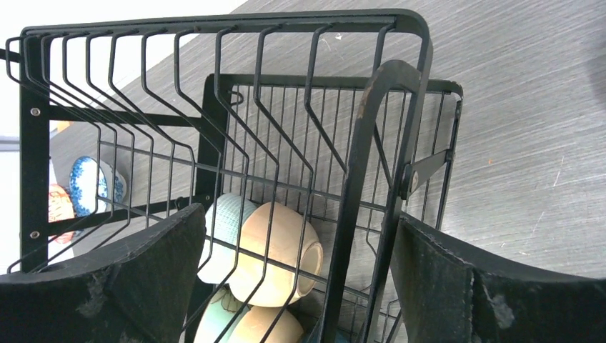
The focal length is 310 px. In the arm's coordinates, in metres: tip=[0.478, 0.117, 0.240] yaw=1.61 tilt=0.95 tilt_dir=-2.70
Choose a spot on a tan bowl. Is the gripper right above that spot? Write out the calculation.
Tan bowl: at (270, 296)
Where the gripper would land: (392, 186)
Gap right in the picture ≈ -0.102 m
Gap up in the picture ≈ -0.111 m
Picture right, in the arm's axes = (cos(yaw), sin(yaw)) = (cos(1.61), sin(1.61)) = (-0.039, 0.999)
Picture up, in the arm's axes = (-sin(yaw), cos(yaw)) = (-0.999, -0.039)
Move = gap right · picture right + gap up · picture up = -0.102 · (-0.039, 0.999) + (-0.111) · (-0.999, -0.039) = (0.115, -0.098) m
Target = tip + move = (0.478, 0.117) + (0.115, -0.098) = (0.593, 0.019) m
Distance to move = √(0.115² + (-0.098)²) = 0.151 m
Lined up (within 0.02 m)? 0.151 ≥ 0.02, so no
